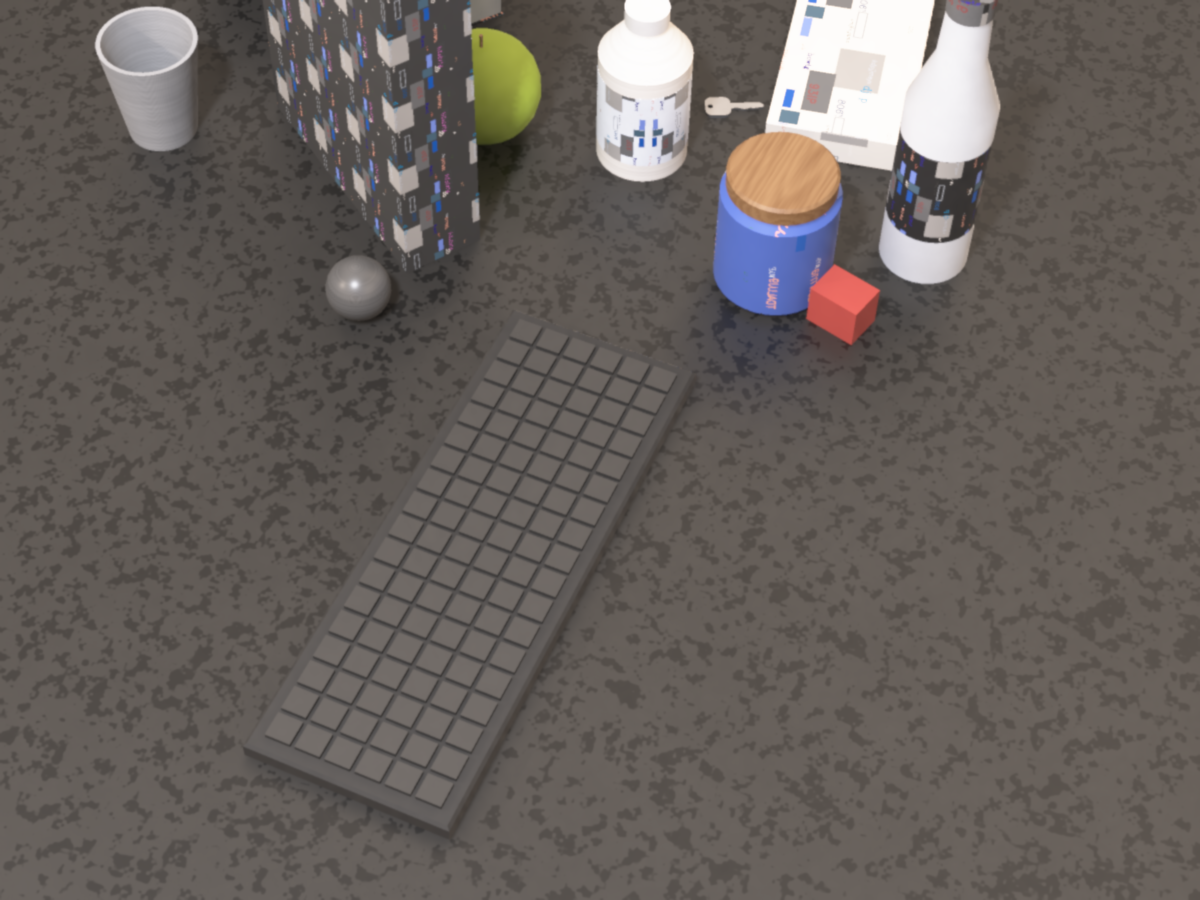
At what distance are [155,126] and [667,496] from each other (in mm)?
456

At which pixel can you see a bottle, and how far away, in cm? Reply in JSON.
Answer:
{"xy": [643, 93], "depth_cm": 145.5}

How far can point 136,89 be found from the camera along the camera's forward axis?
147.5 centimetres

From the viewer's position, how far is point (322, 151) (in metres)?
1.512

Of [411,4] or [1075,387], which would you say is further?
[1075,387]

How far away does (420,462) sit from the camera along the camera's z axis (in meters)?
1.354

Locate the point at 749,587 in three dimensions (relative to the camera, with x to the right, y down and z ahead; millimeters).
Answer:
(90, 83, 1319)

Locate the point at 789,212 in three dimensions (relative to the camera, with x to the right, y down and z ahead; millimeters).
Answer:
(119, -149, 1369)

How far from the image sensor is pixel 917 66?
1.557 m

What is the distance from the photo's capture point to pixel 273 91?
5.152 feet

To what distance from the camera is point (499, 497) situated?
1.335 meters

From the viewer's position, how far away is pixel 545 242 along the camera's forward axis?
4.875 ft

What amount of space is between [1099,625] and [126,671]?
577 mm

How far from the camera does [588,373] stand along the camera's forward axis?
1395 mm

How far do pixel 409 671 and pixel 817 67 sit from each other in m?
0.562

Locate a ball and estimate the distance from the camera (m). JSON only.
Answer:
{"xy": [358, 288], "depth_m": 1.409}

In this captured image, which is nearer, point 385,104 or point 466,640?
point 466,640

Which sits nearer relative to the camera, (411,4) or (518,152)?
(411,4)

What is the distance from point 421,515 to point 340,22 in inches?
12.31
